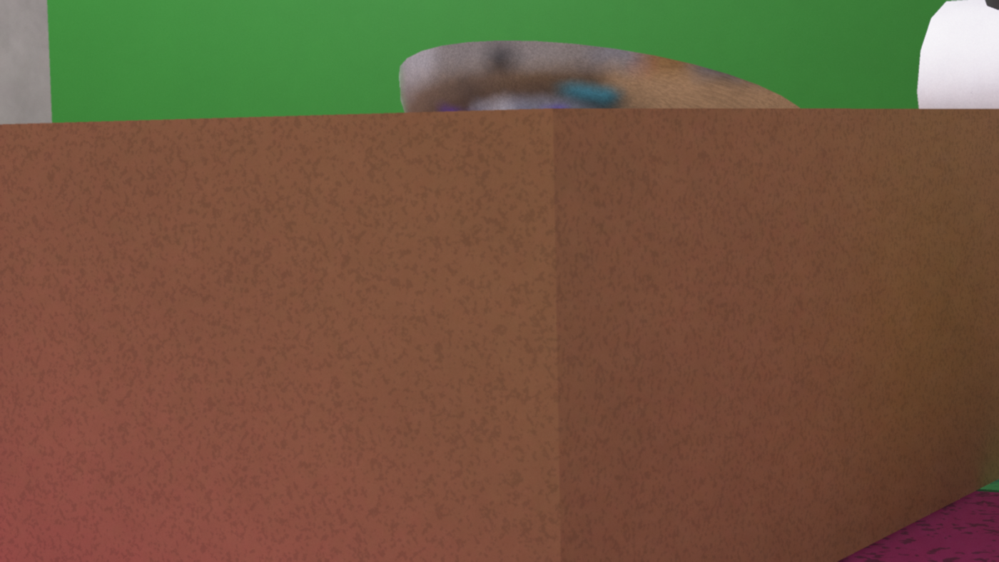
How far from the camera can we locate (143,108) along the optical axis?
1.362 metres

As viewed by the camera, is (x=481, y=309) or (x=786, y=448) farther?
(x=786, y=448)

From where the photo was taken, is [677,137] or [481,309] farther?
[677,137]

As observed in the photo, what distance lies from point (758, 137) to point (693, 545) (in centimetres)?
9.9

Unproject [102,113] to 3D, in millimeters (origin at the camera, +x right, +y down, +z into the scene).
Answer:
(-301, -127, 1367)

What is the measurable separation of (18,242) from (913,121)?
250 millimetres

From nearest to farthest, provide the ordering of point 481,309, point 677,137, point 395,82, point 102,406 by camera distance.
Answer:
point 481,309, point 677,137, point 102,406, point 395,82

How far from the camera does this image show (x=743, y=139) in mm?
426

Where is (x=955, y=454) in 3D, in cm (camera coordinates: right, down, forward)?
(13.9, 5.3, 55.2)

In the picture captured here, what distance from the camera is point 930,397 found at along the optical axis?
1.751ft

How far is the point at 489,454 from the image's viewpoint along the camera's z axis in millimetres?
372

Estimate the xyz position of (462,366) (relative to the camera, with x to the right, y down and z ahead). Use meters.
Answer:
(-0.008, 0.018, 0.374)

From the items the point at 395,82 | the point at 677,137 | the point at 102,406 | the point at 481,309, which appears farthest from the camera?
the point at 395,82

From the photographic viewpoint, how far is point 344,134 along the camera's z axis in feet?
1.268

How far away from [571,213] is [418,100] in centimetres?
20.7

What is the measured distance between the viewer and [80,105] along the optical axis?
137.0 cm

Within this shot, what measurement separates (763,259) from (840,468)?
0.075 m

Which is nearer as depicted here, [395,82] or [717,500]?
[717,500]

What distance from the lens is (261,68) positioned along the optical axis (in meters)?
1.343

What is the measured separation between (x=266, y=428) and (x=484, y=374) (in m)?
0.062

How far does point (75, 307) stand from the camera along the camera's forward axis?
437 millimetres

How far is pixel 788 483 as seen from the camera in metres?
0.453

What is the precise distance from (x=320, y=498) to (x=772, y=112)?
5.69 inches
